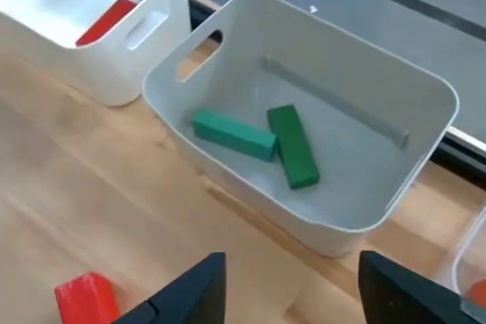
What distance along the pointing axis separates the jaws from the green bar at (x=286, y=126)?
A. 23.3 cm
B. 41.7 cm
A.
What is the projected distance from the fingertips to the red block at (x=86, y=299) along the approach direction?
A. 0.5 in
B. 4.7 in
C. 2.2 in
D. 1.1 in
B.
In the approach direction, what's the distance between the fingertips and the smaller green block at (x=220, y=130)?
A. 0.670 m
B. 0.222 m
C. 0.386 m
B.
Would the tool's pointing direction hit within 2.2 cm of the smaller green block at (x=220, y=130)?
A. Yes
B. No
B.
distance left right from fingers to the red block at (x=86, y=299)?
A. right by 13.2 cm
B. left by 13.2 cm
B.
